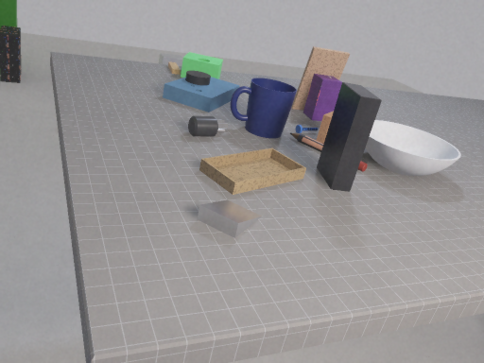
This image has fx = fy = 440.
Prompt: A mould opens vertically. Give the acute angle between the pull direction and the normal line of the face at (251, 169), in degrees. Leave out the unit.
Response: 0

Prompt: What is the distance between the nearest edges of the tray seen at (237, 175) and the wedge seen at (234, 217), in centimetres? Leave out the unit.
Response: 1.5

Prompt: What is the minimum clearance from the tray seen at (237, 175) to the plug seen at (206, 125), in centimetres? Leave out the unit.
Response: 7.5

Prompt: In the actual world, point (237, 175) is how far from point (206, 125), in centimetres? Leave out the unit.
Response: 11.8

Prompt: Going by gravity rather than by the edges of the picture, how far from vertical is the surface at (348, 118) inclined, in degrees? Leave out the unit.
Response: 1

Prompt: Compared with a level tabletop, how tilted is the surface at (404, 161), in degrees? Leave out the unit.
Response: 59

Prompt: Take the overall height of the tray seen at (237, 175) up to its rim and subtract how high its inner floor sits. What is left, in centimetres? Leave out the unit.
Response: 1.3

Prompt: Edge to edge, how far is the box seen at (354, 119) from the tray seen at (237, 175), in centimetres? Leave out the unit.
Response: 3.0

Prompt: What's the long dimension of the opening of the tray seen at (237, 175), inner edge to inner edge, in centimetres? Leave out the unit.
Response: 11.9

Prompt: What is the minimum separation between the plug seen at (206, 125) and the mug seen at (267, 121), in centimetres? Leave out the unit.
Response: 3.4

